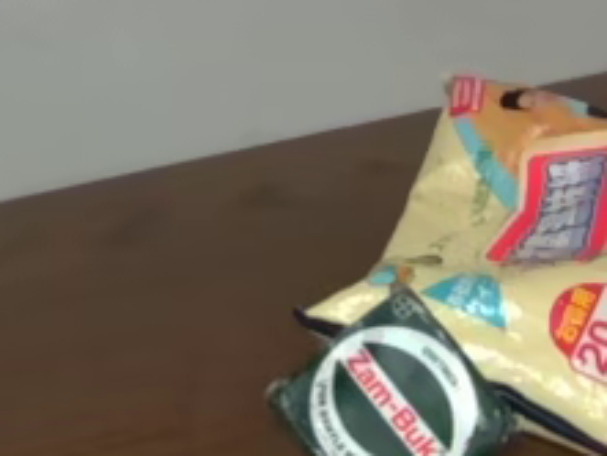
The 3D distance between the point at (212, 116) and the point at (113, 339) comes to 21.8cm.
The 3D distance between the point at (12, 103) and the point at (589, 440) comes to 40.3cm.
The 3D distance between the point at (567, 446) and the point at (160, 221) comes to 28.6cm.
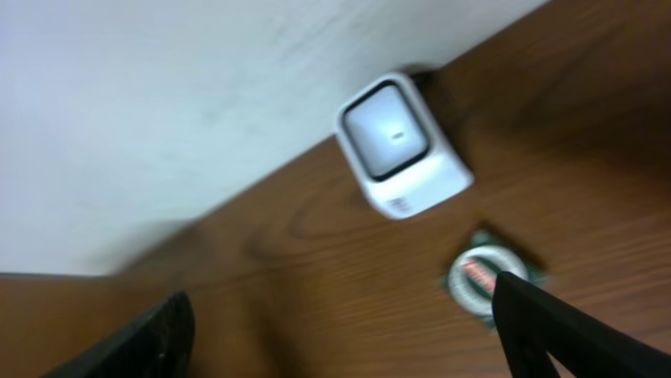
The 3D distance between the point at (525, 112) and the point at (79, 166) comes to 51.3cm.
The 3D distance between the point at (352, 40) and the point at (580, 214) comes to 25.4cm.
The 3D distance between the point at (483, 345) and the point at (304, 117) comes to 30.6cm.
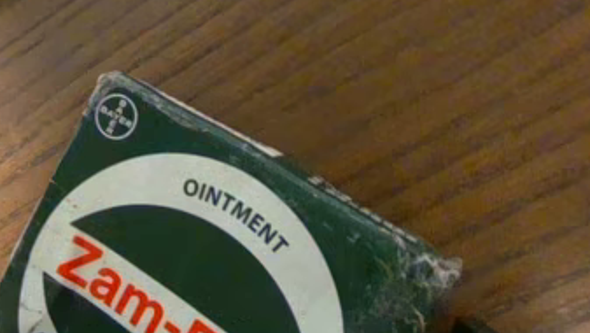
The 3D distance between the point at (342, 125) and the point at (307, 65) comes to 1.4cm.
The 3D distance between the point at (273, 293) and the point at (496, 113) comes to 5.2cm.
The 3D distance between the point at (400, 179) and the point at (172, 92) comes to 4.9cm.
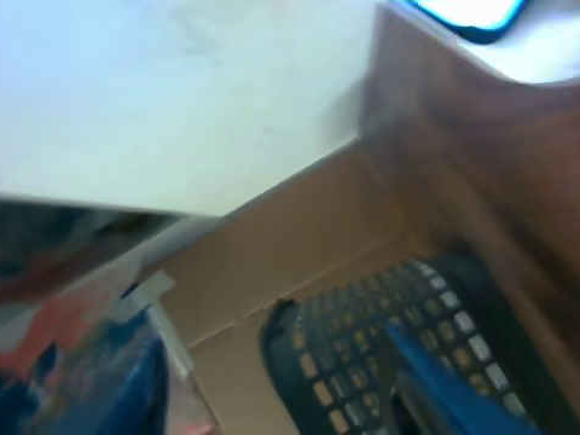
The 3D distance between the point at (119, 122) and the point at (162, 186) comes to 18.9cm.
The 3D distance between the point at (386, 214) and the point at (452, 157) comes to 50.7cm.
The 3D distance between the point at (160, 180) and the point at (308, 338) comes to 26.2cm.
